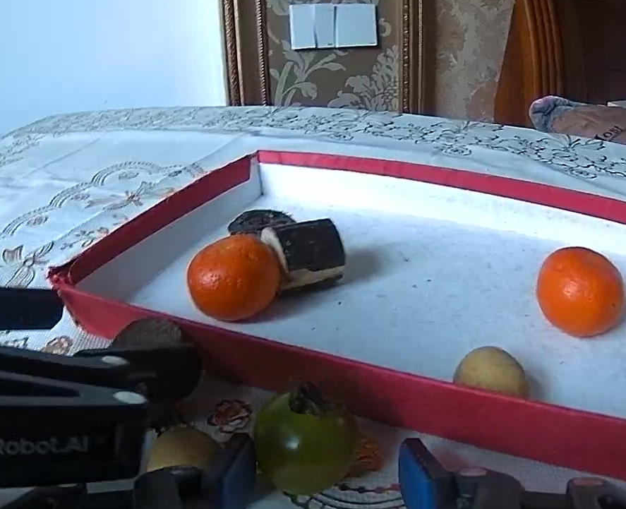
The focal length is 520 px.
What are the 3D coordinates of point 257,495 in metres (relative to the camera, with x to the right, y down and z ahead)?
(-0.019, 0.079, 0.160)

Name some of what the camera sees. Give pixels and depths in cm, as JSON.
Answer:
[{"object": "red-rimmed tray", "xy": [486, 399], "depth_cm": 15.6}, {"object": "green round fruit", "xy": [306, 449], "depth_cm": 13.0}]

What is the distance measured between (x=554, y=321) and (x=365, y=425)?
0.10 metres

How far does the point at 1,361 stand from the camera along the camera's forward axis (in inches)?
4.40

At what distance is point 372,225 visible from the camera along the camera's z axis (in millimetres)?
334

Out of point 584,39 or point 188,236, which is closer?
point 188,236

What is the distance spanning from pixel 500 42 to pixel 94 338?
1.21m

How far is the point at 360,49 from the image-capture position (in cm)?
100.9

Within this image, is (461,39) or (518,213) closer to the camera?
(518,213)

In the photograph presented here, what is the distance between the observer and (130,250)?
0.927 ft

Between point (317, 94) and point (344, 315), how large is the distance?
846 mm

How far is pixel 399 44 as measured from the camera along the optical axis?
102.9 centimetres

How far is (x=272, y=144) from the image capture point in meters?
0.52

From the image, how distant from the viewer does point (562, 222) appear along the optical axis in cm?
30.1

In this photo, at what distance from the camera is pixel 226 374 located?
8.22 inches

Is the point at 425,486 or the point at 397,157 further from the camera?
the point at 397,157

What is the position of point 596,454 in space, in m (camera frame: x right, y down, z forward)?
(0.095, 0.064, 0.148)

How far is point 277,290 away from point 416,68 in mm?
949
